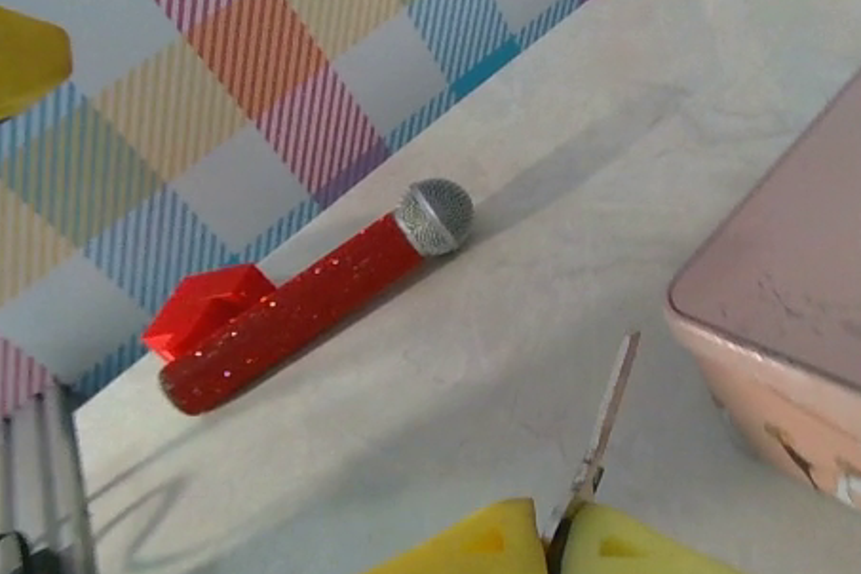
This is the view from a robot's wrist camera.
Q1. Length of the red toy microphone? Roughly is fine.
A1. about 23 cm

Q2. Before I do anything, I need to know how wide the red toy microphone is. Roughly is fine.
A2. about 4 cm

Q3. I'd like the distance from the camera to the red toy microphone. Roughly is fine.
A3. about 47 cm

